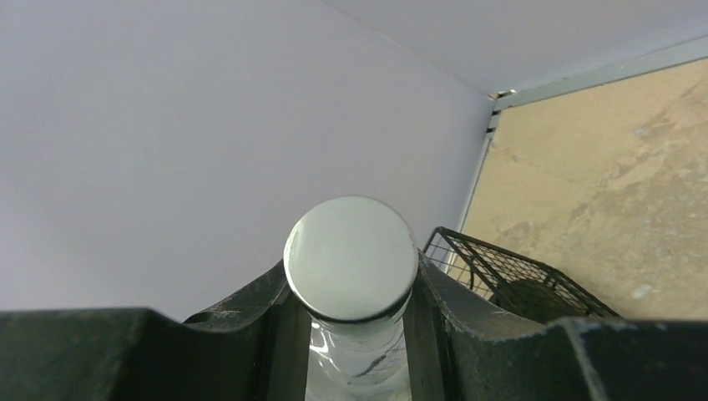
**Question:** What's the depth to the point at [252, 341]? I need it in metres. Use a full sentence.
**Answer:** In camera coordinates, the point at [252, 341] has a depth of 0.075 metres.

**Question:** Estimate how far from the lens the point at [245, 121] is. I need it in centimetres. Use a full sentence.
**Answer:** The distance from the camera to the point at [245, 121] is 47.4 centimetres.

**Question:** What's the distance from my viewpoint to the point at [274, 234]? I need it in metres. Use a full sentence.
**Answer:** Relative to the camera, the point at [274, 234] sits at a depth of 0.495 metres.

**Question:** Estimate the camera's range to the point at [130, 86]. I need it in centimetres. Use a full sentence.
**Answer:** From the lens, the point at [130, 86] is about 42.9 centimetres away.

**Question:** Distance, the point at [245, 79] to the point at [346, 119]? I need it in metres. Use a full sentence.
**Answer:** Taking depth into account, the point at [245, 79] and the point at [346, 119] are 0.144 metres apart.

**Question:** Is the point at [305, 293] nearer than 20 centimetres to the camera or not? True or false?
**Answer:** True

